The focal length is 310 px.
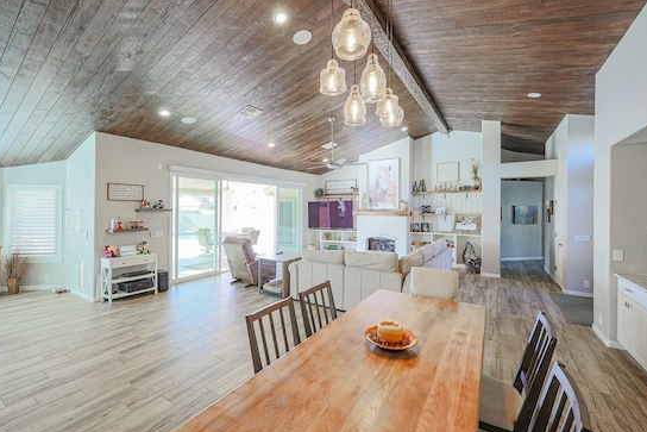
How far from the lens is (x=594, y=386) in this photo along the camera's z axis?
2.72 metres

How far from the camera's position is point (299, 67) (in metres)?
4.06

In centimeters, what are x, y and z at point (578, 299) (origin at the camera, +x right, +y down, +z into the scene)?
(426, 139, 537)

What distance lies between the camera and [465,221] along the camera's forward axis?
8.04m

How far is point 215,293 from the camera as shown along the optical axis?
5322mm

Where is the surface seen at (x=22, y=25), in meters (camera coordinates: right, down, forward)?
(-2.55, -1.61, 2.52)

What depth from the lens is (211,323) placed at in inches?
156

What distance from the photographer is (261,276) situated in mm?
5550

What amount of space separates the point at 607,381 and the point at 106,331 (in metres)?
5.13

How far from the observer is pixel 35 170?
5390 mm

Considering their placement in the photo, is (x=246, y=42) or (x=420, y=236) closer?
(x=246, y=42)

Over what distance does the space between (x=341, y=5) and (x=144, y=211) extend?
14.7 ft

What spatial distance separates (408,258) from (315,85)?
113 inches

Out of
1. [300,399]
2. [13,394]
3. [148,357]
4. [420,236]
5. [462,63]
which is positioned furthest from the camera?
[420,236]

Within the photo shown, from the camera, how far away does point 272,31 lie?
3.30m

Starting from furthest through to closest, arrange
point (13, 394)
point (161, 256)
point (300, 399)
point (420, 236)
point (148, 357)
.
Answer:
1. point (420, 236)
2. point (161, 256)
3. point (148, 357)
4. point (13, 394)
5. point (300, 399)

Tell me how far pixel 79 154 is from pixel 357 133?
5.38 meters

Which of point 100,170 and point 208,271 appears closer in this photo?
point 100,170

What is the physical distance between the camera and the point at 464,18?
3114 millimetres

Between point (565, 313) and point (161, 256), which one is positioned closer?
point (565, 313)

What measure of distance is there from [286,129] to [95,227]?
11.8 ft

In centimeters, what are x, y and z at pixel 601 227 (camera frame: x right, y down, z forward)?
(313, 13, 363)

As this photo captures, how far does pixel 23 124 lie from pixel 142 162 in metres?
1.58
